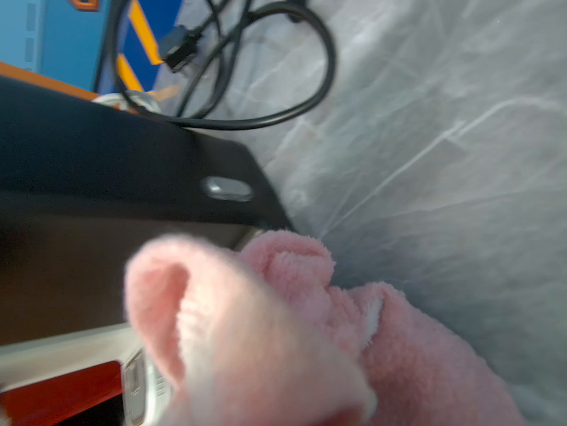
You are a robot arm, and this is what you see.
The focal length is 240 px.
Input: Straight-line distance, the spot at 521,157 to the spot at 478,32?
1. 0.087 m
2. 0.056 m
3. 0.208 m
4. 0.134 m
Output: 2.
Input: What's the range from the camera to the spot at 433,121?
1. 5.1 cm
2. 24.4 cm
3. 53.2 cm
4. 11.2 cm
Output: 4.
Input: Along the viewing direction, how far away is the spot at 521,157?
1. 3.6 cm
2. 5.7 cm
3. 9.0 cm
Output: 3.
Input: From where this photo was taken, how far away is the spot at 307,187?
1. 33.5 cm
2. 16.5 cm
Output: 2.
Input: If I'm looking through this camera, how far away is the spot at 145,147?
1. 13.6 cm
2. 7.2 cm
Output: 1.
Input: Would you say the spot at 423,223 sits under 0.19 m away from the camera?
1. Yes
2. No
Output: 1.
